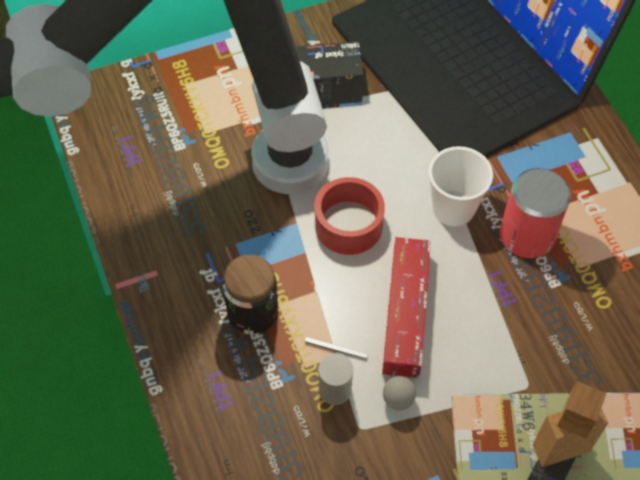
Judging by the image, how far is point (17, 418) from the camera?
220.8 centimetres

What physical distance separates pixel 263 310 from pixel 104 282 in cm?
105.5

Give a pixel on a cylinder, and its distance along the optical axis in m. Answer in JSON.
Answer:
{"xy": [335, 379], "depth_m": 1.281}

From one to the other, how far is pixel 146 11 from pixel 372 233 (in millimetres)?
565

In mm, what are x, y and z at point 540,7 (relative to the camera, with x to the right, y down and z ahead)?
(315, -333, 1553)

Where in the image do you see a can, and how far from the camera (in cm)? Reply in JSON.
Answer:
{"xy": [534, 212], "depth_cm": 134.6}

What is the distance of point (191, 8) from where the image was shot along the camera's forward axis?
5.680ft

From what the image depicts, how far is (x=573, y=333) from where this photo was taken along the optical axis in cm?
138.2

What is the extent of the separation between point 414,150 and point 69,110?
53.7 centimetres

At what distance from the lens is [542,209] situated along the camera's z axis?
134.7 centimetres

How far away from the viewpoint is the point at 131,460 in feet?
7.10

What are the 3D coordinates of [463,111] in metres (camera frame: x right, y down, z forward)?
(0.205, -0.183, 1.548)

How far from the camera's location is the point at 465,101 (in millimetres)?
1557

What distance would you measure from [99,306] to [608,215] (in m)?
1.24

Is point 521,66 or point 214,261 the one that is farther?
point 521,66

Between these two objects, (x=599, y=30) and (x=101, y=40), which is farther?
(x=599, y=30)

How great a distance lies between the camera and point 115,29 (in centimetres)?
112.7

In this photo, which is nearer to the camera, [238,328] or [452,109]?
[238,328]

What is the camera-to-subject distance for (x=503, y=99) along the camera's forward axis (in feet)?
5.12
